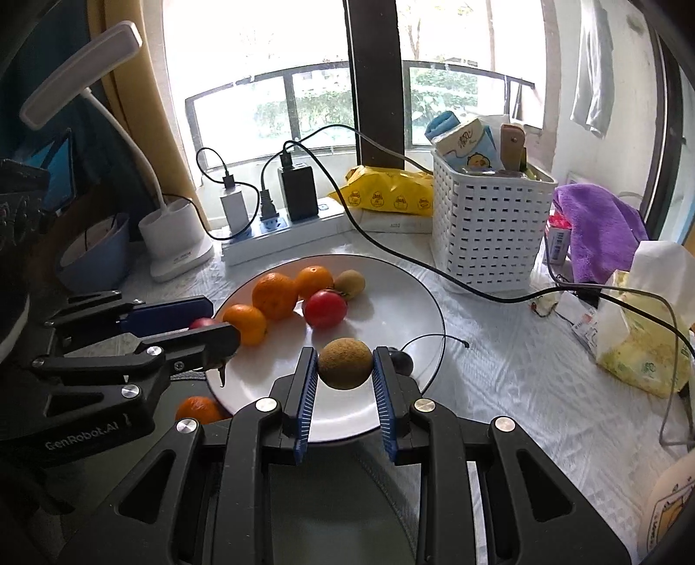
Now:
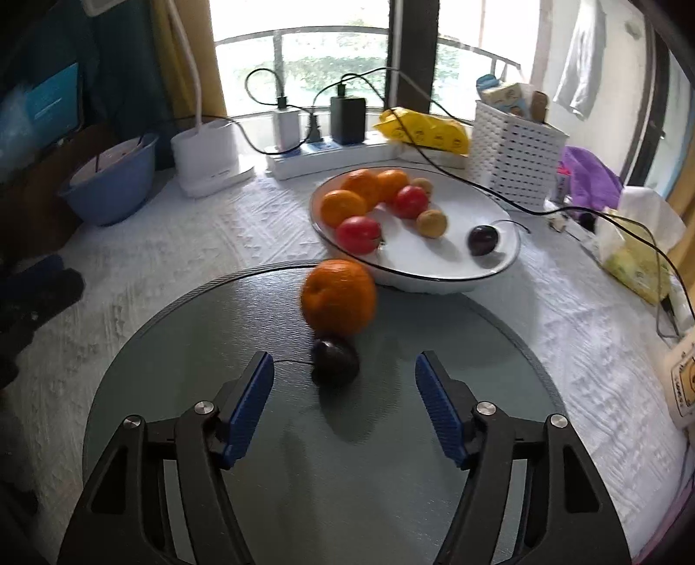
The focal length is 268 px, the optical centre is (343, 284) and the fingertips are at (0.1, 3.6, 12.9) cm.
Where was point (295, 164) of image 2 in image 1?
[241, 250]
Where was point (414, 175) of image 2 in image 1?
[342, 268]
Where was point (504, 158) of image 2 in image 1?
[459, 232]
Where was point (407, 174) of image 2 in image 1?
[332, 268]
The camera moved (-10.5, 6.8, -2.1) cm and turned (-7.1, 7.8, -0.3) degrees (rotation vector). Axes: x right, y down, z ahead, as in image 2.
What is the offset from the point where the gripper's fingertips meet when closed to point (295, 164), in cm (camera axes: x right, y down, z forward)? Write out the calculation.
In image 1: (241, 250)
Lens distortion: small
Without the rotation = (241, 250) rotated by (7.1, -7.8, 0.3) degrees = (194, 211)
Shift in x = 194 - 295 = -101 px
Pixels from centre = 194 - 343 = -149 px
Depth = (focal length * move right - pixels from centre * move ahead) / shift = (268 * (-10.5) - (-149) * (-2.1)) / (-101) = (-2814 - 312.9) / (-101) = -3126.9 / (-101) = 31.0 cm
Right of the camera: about -6.0 cm
Down from the camera: about -15.0 cm
Offset = (right, down, depth) - fingertips = (-6.0, -15.0, 31.0) - (0.1, 3.6, 12.9) = (-6.1, -18.6, 18.1) cm
Is that point where the fingertips would close? no
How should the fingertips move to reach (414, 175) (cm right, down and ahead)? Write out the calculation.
In image 1: (342, 268)
Lens distortion: small
Without the rotation = (342, 268) rotated by (7.1, -7.8, 0.3) degrees = (305, 234)
Shift in x = 305 - 414 = -109 px
Pixels from centre = 305 - 343 = -38 px
Depth = (focal length * move right - pixels from centre * move ahead) / shift = (268 * (-10.5) - (-38) * (-2.1)) / (-109) = (-2814 - 79.8) / (-109) = -2893.8 / (-109) = 26.5 cm
Right of the camera: about 7.6 cm
Down from the camera: about -11.6 cm
Offset = (right, down, depth) - fingertips = (7.6, -11.6, 26.5) - (0.1, 3.6, 12.9) = (7.5, -15.2, 13.6) cm
Is that point where the fingertips would close? no
